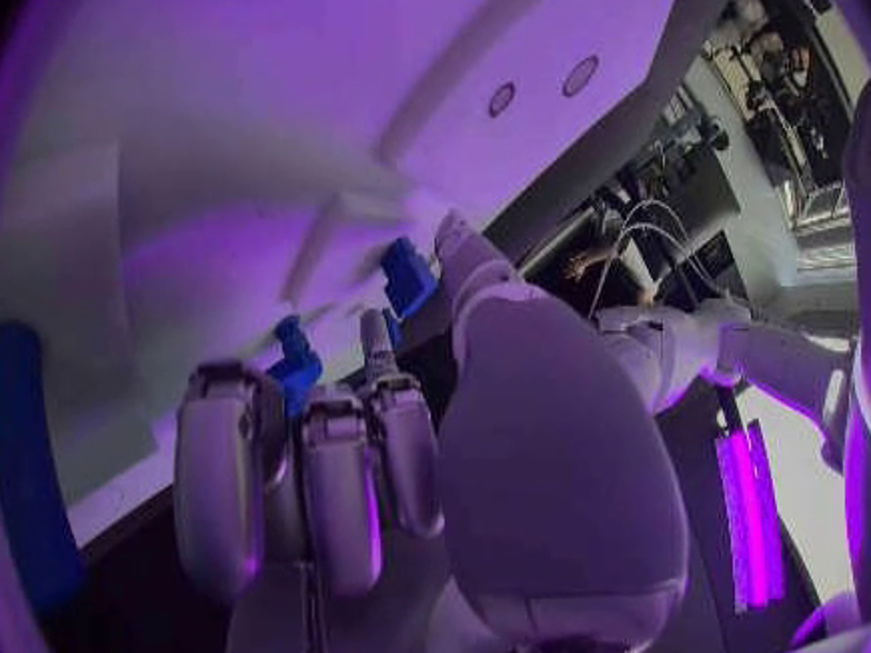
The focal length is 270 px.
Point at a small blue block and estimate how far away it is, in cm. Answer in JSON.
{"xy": [411, 279], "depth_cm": 12.2}
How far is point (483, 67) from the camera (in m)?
0.07
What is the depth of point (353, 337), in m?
0.22
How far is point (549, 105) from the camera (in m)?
0.11
